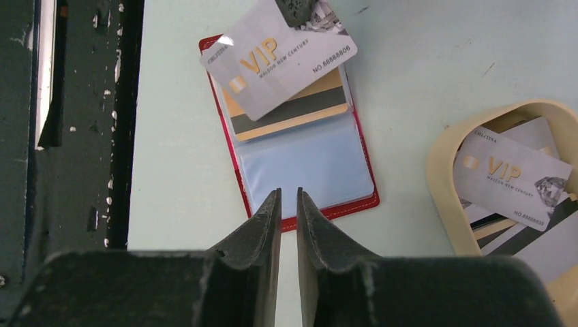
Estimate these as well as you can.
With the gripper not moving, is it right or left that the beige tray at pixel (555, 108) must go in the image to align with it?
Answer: left
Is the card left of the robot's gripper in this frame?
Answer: No
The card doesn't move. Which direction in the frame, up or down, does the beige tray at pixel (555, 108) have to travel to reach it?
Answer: down
